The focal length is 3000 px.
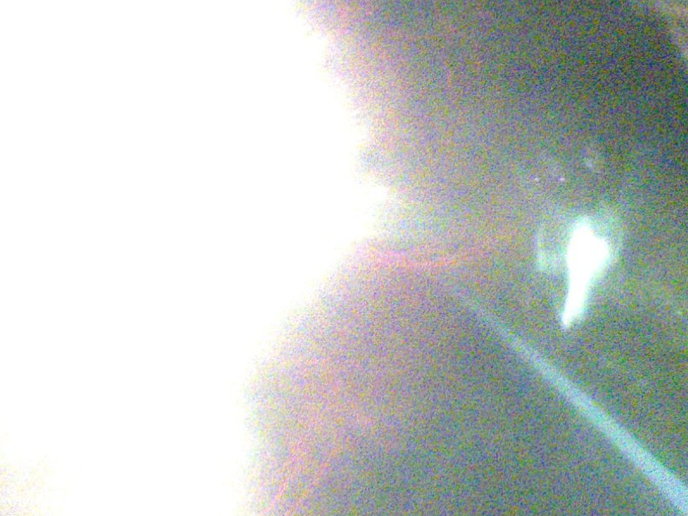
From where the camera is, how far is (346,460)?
14661 millimetres

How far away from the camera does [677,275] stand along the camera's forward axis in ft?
92.4

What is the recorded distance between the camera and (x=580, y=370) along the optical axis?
21145mm

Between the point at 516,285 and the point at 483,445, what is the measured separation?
53.6 feet

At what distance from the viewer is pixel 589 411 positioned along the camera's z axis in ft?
58.5

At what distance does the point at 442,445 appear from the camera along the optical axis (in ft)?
51.4

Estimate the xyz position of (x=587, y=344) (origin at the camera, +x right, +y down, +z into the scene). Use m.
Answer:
(1.85, 0.65, 22.82)

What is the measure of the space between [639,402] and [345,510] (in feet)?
19.5

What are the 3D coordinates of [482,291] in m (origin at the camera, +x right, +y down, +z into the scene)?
(1.53, 0.37, 32.98)

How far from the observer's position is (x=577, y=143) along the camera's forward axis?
187 ft

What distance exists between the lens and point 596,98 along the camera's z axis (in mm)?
62483

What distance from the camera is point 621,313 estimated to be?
26277 millimetres

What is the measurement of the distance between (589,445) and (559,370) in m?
6.03

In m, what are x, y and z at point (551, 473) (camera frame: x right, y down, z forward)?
(1.00, 1.03, 14.45)

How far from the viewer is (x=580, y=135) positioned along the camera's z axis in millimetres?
56668
